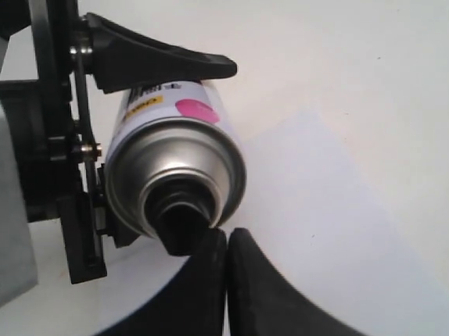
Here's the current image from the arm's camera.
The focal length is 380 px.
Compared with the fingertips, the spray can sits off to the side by 1.8 centimetres to the left.
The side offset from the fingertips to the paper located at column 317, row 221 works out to 6.7 centimetres to the right.
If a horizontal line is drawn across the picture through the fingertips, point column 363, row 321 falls below it.
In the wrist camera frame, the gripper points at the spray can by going up.
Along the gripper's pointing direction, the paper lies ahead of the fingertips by 14.0 centimetres.
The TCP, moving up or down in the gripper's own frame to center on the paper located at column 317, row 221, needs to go 5.6 centimetres down.
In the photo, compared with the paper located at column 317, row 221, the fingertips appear lower.
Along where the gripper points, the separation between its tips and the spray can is 3.5 centimetres.
